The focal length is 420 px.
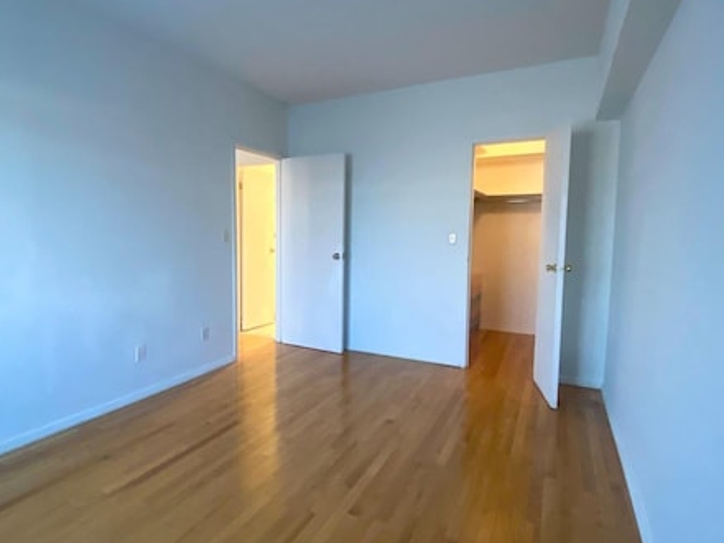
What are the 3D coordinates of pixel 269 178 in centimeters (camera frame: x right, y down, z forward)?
(-125, -123, 549)

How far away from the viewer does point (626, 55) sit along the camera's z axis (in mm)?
2214

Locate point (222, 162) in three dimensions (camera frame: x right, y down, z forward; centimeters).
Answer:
(-124, -97, 364)

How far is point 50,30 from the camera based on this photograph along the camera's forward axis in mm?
2311

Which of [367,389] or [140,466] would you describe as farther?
[367,389]

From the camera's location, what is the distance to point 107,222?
2.70m

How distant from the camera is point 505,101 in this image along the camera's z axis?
368cm

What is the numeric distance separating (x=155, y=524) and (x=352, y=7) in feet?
9.48

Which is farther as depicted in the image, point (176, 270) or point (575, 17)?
point (176, 270)

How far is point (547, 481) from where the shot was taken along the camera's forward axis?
2.24m

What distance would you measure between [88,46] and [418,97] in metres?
2.67

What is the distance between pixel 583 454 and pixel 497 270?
3307mm

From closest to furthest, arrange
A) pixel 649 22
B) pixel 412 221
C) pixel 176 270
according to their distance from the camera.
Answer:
pixel 649 22
pixel 176 270
pixel 412 221

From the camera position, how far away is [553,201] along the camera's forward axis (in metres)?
3.24

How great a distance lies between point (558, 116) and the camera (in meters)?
3.54

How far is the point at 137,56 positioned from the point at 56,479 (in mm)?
2655

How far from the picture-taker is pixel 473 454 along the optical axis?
8.10 ft

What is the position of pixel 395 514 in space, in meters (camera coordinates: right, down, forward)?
(0.14, 1.08, 1.92)

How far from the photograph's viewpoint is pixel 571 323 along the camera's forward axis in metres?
3.67

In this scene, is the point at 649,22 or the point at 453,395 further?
the point at 453,395

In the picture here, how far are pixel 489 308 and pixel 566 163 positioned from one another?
296 cm

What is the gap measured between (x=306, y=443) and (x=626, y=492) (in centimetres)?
163

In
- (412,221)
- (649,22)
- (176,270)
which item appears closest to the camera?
(649,22)
